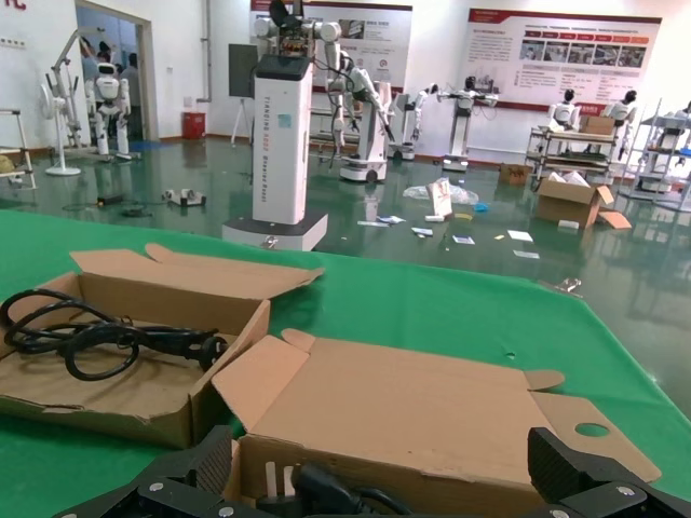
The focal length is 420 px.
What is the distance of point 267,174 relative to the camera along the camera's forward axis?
8.401 feet

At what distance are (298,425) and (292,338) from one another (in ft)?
0.593

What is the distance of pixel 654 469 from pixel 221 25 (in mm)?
7851

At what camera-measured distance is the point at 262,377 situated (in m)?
0.362

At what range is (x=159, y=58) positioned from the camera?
6.329m

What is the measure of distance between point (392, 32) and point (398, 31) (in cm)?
10.0

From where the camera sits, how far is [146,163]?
5630 mm

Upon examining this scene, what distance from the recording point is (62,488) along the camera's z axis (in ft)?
0.964

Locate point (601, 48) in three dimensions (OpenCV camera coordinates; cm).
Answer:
(357.5, -300.9, 588.5)

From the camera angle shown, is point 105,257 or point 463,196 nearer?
point 105,257

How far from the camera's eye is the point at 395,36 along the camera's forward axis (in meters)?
6.447

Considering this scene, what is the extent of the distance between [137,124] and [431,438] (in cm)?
745.8

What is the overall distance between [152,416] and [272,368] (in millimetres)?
108

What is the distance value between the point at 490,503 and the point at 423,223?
3.714 m

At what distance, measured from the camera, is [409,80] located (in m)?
6.596

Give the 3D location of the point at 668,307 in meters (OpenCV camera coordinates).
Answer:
(1.982, 0.281, 2.582)

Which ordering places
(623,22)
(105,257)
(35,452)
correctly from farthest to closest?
(623,22)
(105,257)
(35,452)

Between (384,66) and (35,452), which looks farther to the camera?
(384,66)

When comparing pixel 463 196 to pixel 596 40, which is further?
pixel 596 40

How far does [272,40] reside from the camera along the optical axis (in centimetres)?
252.1

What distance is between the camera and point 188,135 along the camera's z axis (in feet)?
23.137

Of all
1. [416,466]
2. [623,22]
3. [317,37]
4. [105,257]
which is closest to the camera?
[416,466]

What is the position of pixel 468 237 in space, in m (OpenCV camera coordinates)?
(1.022, -0.201, 3.602)
